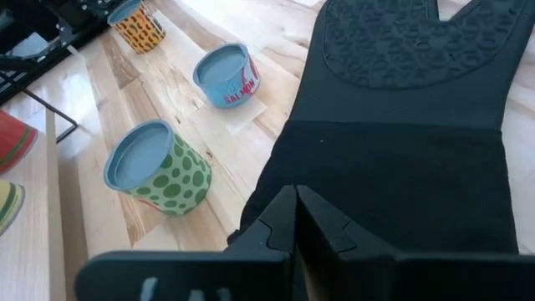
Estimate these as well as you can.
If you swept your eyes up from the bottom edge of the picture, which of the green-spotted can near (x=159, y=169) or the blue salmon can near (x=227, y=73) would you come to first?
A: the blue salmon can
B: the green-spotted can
B
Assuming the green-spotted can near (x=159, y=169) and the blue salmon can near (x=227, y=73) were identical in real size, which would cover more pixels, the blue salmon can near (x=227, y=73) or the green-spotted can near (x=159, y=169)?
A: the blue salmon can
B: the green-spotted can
B
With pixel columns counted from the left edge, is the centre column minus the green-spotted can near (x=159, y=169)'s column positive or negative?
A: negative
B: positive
B
